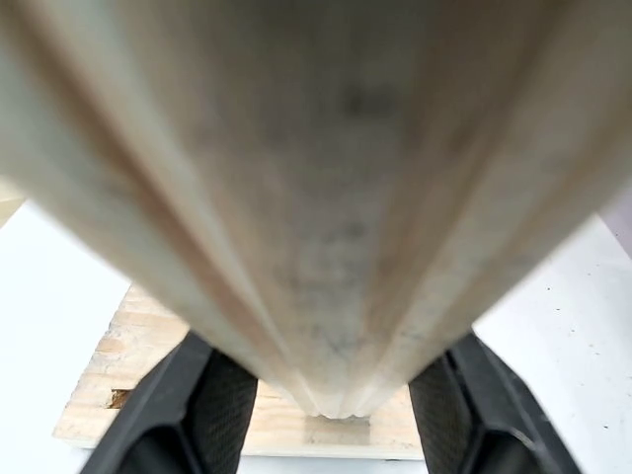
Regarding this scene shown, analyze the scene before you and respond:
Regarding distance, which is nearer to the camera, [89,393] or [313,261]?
[313,261]

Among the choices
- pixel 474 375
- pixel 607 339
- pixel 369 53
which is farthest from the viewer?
pixel 607 339

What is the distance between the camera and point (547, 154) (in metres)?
0.039

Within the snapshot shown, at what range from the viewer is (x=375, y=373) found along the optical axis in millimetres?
71

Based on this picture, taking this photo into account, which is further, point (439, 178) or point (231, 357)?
point (231, 357)

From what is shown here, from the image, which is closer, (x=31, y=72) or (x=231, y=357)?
(x=31, y=72)

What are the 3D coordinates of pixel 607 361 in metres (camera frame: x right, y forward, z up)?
(0.192, 0.201, -0.069)

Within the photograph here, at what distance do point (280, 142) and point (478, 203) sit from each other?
0.096ft

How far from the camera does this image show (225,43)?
0.037 meters

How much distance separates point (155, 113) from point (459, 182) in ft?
0.139

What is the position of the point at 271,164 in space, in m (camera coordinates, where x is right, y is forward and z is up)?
(-0.008, 0.042, 0.013)

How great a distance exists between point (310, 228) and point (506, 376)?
0.170 ft

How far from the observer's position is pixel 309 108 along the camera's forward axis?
0.126 ft

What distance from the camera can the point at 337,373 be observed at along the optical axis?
0.234 ft

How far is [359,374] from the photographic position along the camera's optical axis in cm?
7.2

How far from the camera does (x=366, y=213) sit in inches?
1.76

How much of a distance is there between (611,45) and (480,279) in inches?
1.37

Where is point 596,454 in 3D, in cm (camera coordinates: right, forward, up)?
(15.9, 17.0, -11.4)

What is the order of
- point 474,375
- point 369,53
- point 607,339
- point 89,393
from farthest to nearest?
point 607,339, point 89,393, point 474,375, point 369,53

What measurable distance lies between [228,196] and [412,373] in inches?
2.30

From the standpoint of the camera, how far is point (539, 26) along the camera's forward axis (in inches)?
1.35

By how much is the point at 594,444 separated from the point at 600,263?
0.484 feet

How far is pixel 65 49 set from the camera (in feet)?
0.123
